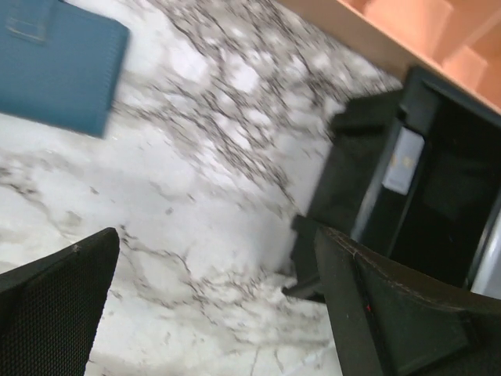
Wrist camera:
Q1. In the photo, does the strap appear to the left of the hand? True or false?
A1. True

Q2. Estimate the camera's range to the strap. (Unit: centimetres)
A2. 19.9 cm

